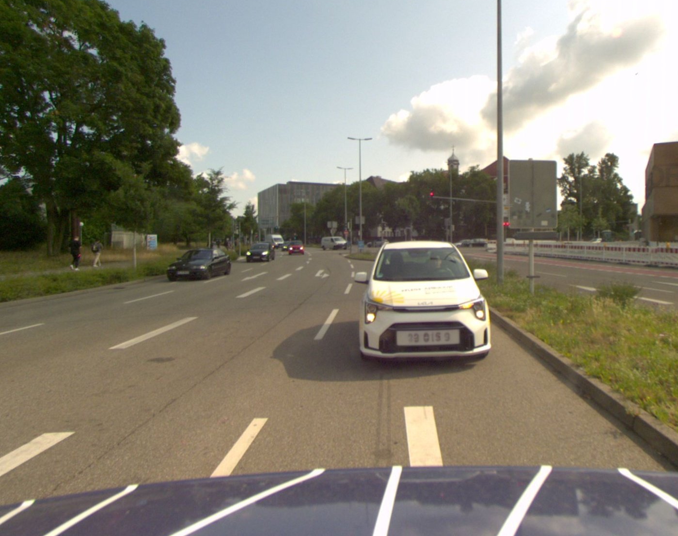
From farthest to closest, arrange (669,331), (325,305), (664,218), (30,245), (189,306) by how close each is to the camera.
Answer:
(30,245), (664,218), (189,306), (325,305), (669,331)

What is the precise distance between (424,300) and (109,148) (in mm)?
28812

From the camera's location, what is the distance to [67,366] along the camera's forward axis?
697cm

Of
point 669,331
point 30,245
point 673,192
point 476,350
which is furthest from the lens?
point 30,245

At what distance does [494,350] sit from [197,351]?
480cm

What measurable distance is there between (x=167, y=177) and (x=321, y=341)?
3031 centimetres

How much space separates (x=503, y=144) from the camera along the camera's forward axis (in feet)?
37.2

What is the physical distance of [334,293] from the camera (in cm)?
1407

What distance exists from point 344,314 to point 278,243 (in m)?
72.8

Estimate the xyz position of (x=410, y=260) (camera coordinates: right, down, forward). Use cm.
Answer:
(106, -12, 617)

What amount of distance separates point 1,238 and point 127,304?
32150 mm

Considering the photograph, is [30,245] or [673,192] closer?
[673,192]

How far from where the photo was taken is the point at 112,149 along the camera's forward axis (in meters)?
32.9

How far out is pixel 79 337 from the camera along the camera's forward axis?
30.2 feet

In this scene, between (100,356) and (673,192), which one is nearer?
(100,356)

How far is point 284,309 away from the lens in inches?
443

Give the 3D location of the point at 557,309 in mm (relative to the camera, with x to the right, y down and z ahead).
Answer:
(4499, 870, 8527)

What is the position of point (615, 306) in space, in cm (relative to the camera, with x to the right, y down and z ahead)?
(552, 78, 810)

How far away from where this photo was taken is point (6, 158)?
27194mm

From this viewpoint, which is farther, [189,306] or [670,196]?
[670,196]

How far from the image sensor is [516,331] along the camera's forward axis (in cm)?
678

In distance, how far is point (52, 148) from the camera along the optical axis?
27.9 metres

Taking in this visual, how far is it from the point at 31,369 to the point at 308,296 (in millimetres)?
7495
